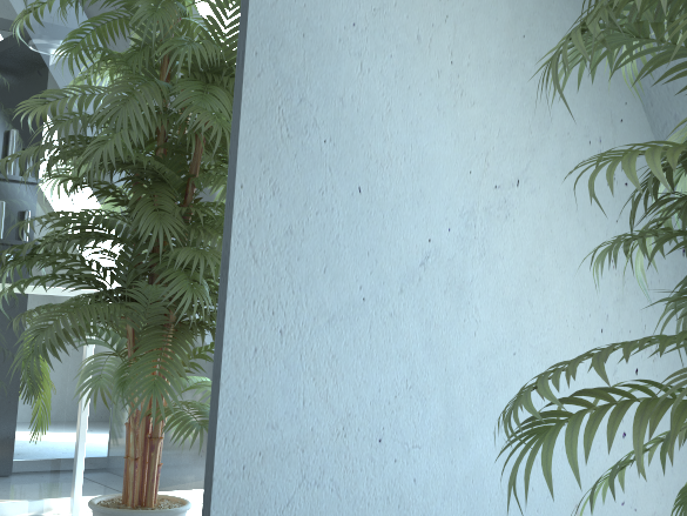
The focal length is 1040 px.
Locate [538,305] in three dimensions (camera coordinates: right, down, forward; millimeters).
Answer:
(462, 111, 2446)

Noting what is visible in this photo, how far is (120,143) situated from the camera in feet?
6.12

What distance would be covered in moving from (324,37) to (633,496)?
142 centimetres

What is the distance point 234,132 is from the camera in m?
2.00

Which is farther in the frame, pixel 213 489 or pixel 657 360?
pixel 657 360

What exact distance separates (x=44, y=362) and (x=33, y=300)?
106 mm

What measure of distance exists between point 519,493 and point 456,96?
92 centimetres

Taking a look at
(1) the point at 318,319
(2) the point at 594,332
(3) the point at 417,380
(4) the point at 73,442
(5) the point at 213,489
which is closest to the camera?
(4) the point at 73,442

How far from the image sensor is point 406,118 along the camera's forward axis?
2.22 meters

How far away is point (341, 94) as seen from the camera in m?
2.12

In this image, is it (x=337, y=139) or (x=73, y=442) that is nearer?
(x=73, y=442)

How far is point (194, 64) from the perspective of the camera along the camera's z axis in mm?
1948

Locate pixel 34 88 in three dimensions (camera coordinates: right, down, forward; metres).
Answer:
(-0.51, -0.28, 1.78)

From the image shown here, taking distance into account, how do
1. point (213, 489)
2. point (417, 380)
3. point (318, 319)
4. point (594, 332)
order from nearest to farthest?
point (213, 489) < point (318, 319) < point (417, 380) < point (594, 332)

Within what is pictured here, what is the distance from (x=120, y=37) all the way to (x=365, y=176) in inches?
22.5

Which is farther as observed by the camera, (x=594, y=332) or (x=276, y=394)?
(x=594, y=332)

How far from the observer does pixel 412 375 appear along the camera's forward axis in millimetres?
2223

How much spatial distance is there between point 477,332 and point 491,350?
63 millimetres

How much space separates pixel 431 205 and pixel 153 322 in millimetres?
680

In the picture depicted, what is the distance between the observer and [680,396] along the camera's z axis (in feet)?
3.62

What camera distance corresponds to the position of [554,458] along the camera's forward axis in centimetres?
247

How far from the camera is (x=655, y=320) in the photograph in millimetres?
2704

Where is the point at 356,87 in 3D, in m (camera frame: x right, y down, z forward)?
(0.03, -0.35, 2.14)
